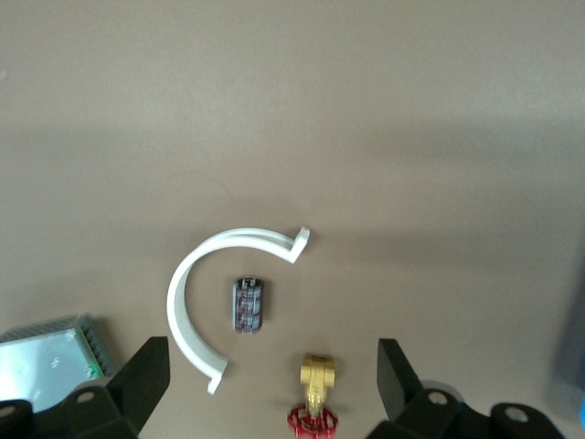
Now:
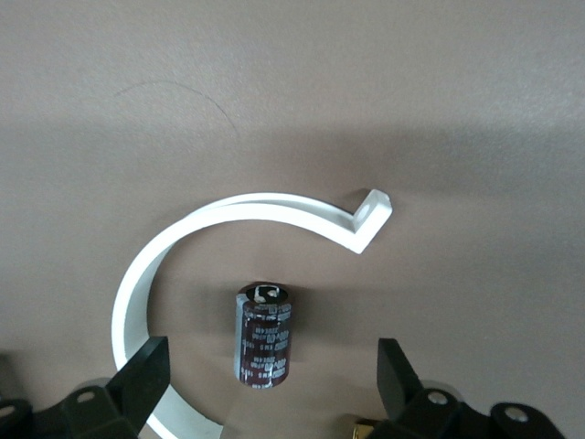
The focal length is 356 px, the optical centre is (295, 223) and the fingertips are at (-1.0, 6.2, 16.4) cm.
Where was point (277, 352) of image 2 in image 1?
[254, 315]
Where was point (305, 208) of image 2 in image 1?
[267, 238]
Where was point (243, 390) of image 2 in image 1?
[239, 339]
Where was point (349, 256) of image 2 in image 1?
[290, 264]
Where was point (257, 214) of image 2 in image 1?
[240, 243]
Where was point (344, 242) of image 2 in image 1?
[285, 257]
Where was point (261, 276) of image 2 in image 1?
[247, 272]
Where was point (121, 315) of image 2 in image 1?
[171, 298]
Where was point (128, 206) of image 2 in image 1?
[173, 238]
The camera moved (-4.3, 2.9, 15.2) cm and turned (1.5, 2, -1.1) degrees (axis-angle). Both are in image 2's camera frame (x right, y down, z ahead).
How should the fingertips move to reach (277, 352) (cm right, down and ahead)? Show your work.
Same point in image 1: (254, 315)
Lens distortion: small
Without the rotation = (254, 315) rotated by (-1.5, -2, 1.1) degrees = (239, 325)
Shift in x = 239 - 277 = -38 px
Pixels from centre = 239 - 295 = -56 px
Depth = (focal length × move right - pixels from centre × move ahead) / shift = (356 × (-4.3) - (-56) × 15.2) / (-38) = (-1530.8 - (-851.2)) / (-38) = -679.6 / (-38) = 17.9 cm
Right of the camera = (x - centre x) × depth / focal length = (277 - 295) × 17.9 / 356 = -0.9 cm
Down from the camera = (y - centre y) × depth / focal length = (352 - 223) × 17.9 / 356 = 6.5 cm
Offset = (right, down, depth) - fingertips = (-0.9, 6.5, 17.9) - (-1.0, 6.2, 16.4) = (0.1, 0.3, 1.5) cm
Between the fingers? maybe
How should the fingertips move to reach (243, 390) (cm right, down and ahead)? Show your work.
Same point in image 1: (239, 339)
Lens distortion: small
Without the rotation = (239, 339) rotated by (-1.5, -2, 1.1) degrees = (223, 349)
Shift in y = 349 - 390 = -41 px
Pixels from centre = 349 - 223 = 126 px
Depth = (focal length × move down - pixels from centre × move ahead) / shift = (356 × 2.9 - 126 × 15.2) / (-41) = (1032.4 - 1915.2) / (-41) = -882.8 / (-41) = 21.5 cm
Right of the camera = (x - centre x) × depth / focal length = (243 - 295) × 21.5 / 356 = -3.1 cm
Down from the camera = (y - centre y) × depth / focal length = (390 - 223) × 21.5 / 356 = 10.1 cm
Offset = (right, down, depth) - fingertips = (-3.1, 10.1, 21.5) - (-1.0, 6.2, 16.4) = (-2.1, 3.9, 5.1) cm
Between the fingers? no
